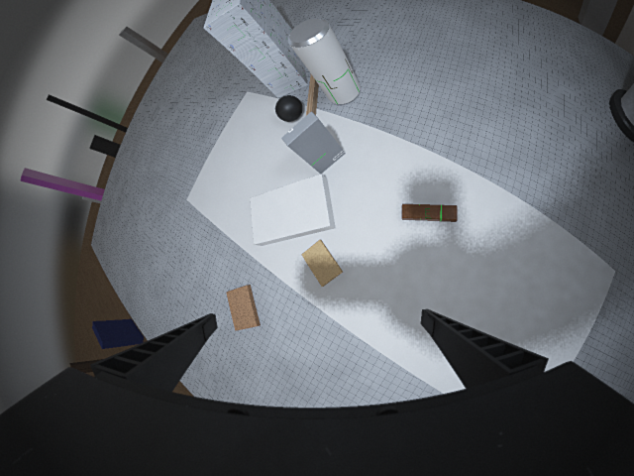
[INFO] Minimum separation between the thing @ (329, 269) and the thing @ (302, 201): 0.4 inches
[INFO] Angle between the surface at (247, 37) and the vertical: 0°
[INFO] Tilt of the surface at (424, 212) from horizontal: 1°
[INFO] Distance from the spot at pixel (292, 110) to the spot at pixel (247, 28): 5.5 inches
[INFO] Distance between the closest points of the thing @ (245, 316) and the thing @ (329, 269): 3.9 inches
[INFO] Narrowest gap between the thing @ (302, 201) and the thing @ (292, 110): 4.2 inches
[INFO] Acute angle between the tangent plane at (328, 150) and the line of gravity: 0°
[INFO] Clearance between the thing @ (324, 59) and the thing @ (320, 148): 2.8 inches
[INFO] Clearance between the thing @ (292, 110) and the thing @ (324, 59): 1.5 inches
